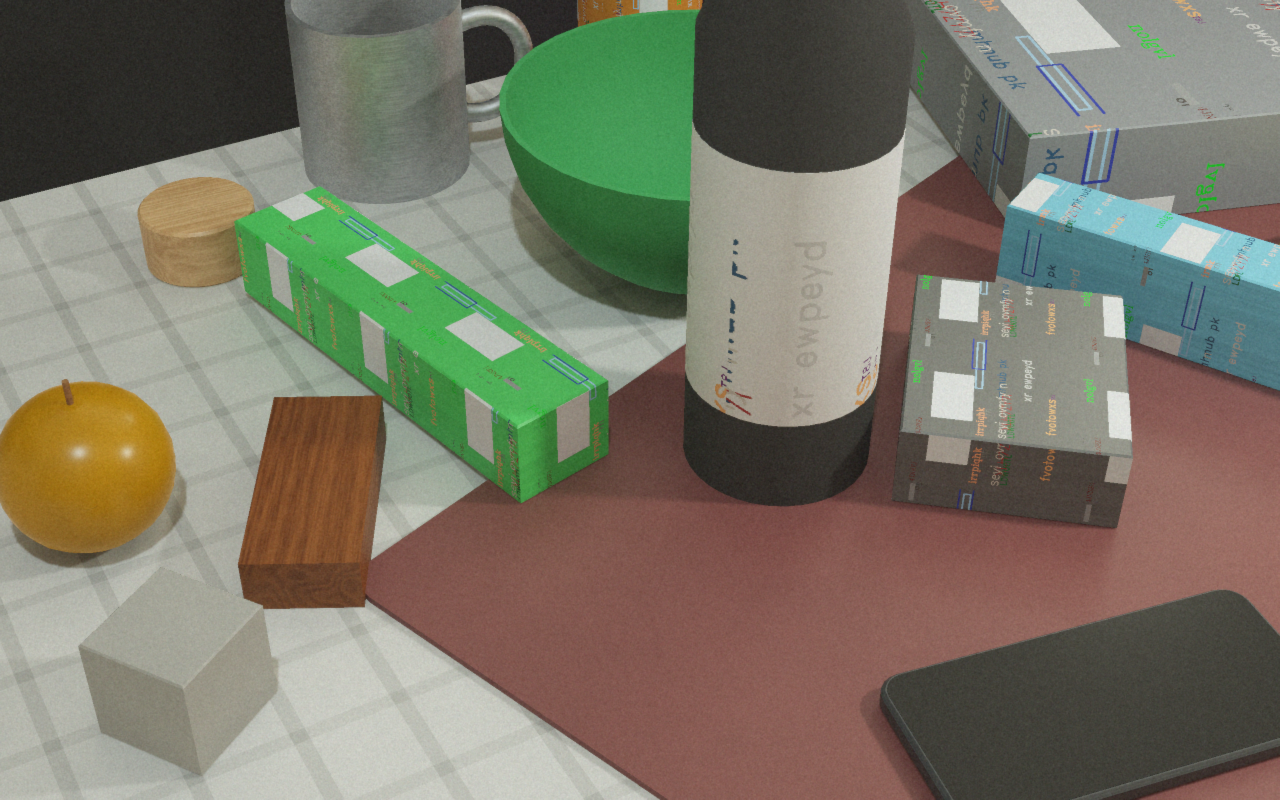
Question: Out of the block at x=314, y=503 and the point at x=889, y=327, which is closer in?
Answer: the block at x=314, y=503

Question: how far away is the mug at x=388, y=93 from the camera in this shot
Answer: 33 inches

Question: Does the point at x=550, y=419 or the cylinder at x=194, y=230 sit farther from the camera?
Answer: the cylinder at x=194, y=230

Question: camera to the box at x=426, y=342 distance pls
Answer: 28 inches

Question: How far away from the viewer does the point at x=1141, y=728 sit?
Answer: 23 inches

